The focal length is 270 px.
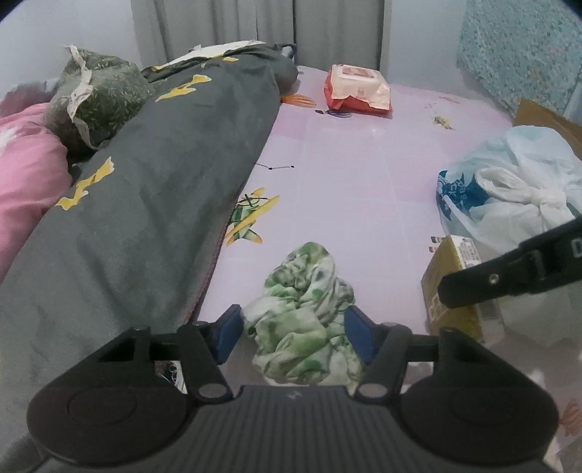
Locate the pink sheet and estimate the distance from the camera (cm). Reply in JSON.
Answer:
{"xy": [346, 174], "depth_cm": 28.8}

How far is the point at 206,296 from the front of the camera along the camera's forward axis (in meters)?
0.189

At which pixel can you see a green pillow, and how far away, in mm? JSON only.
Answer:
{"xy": [98, 98], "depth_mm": 268}

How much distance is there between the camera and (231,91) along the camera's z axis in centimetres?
31.7

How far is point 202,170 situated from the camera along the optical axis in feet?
0.755

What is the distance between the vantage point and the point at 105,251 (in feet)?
0.491

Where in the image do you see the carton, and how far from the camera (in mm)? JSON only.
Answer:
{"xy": [442, 265], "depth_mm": 166}

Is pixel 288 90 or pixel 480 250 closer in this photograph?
pixel 480 250

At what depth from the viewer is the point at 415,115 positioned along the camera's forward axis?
0.428m

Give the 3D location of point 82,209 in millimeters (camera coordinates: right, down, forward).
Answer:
(-168, -31, 167)

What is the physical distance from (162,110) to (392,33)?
2.130m

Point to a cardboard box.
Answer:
[546, 116]

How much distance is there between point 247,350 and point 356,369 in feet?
0.237

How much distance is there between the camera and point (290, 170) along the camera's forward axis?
0.284 m

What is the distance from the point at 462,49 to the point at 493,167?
2067mm

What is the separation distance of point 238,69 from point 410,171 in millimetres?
325

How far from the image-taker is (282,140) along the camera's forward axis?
32.7 cm

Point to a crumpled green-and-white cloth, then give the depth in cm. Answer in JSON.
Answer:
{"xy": [305, 320], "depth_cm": 13.2}

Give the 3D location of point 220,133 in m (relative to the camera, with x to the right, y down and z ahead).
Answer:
(-0.079, -0.125, 0.270)

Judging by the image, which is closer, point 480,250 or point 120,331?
point 120,331

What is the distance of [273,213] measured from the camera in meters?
0.239

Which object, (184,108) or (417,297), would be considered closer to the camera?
(417,297)

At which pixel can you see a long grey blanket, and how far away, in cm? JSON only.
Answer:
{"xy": [145, 203], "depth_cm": 18.0}
